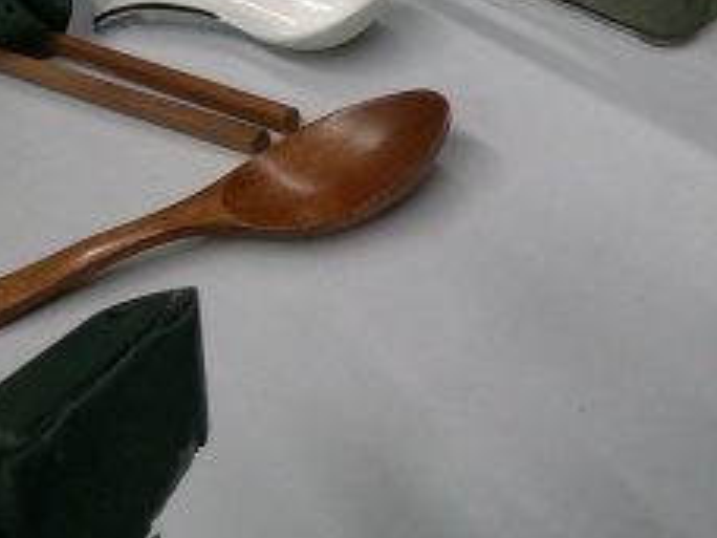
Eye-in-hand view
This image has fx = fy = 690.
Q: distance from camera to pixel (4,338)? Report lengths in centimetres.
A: About 19.2cm
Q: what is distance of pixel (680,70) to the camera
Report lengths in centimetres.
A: About 19.8cm
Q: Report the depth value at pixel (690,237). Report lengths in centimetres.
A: About 16.0cm
